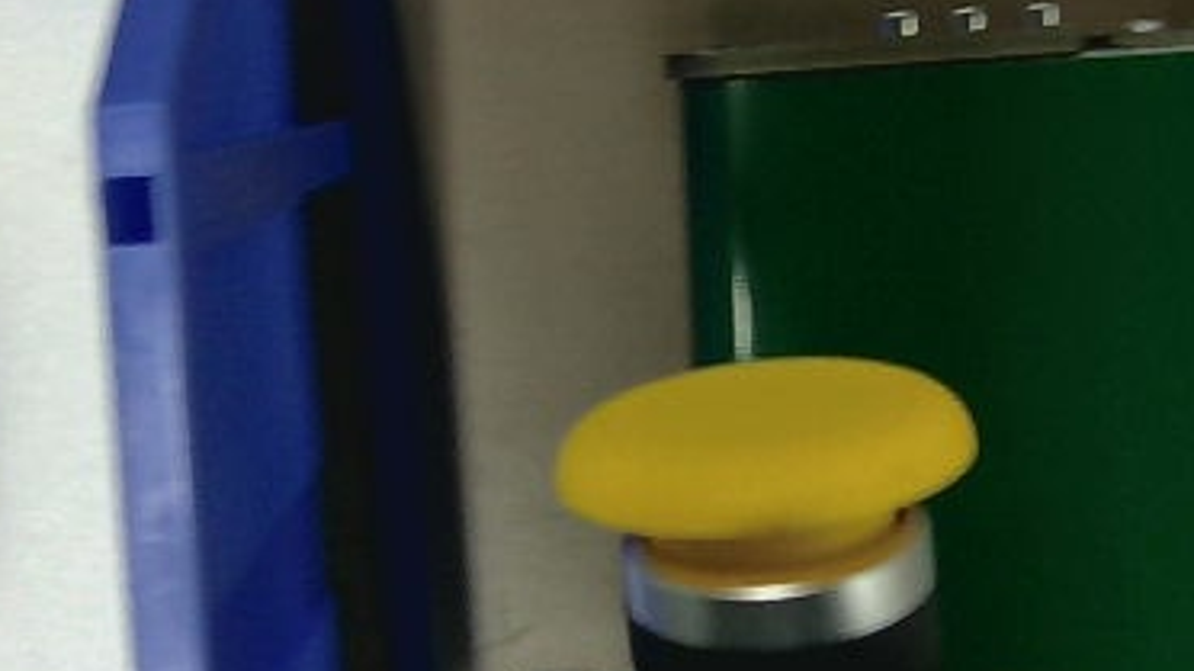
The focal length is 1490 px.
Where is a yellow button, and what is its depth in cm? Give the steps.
Location: (771, 451)
Edge pixels: (560, 457), (974, 457)
Size in pixels = 974 − 560 = 414 px
Real size ≈ 4.3 cm
Depth = focal length × real size / size in pixels = 1490 × 4.3 / 414 = 15.5 cm
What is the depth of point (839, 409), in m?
0.156
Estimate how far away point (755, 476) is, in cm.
14.5
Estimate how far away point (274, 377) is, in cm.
32.3
